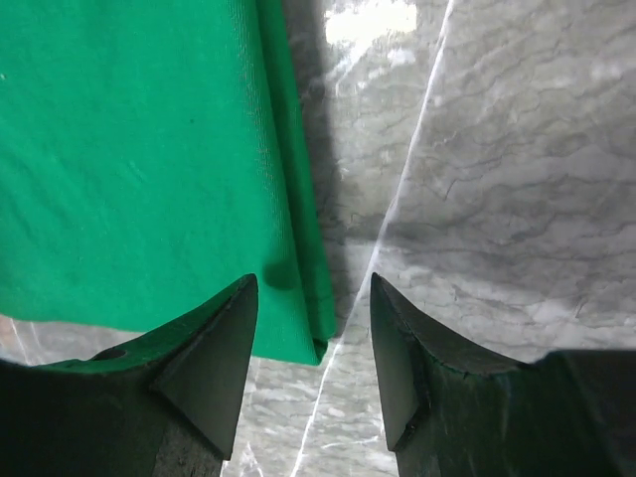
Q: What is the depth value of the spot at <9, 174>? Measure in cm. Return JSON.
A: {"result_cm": 21.6}
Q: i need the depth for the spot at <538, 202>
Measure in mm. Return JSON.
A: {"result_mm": 131}
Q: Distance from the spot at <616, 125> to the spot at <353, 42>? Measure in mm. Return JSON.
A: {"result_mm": 85}
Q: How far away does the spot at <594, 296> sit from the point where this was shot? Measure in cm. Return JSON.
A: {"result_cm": 13.7}
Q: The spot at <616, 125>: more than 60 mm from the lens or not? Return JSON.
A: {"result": true}
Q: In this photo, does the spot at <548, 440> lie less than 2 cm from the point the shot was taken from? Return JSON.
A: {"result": false}
